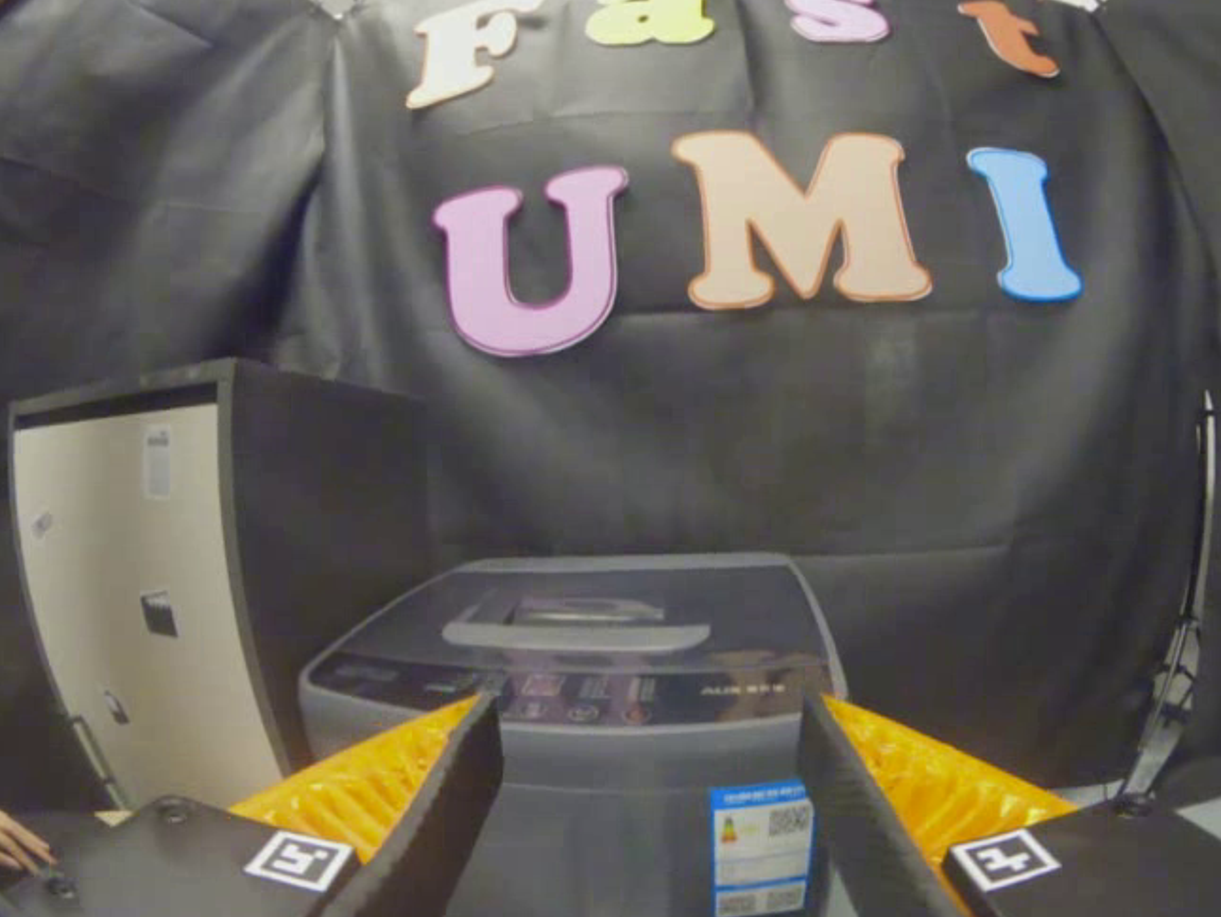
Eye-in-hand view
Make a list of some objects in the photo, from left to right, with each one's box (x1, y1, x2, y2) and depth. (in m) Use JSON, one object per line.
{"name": "pink letter U", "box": [433, 166, 628, 357], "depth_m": 0.830}
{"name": "blue letter I", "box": [966, 147, 1083, 301], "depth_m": 0.733}

